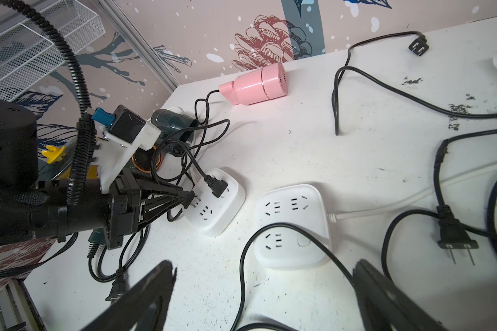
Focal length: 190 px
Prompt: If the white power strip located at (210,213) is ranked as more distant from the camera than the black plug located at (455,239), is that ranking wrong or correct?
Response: Correct

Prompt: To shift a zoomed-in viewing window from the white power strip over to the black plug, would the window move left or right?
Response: Right

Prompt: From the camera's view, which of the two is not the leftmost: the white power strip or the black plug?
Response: The black plug

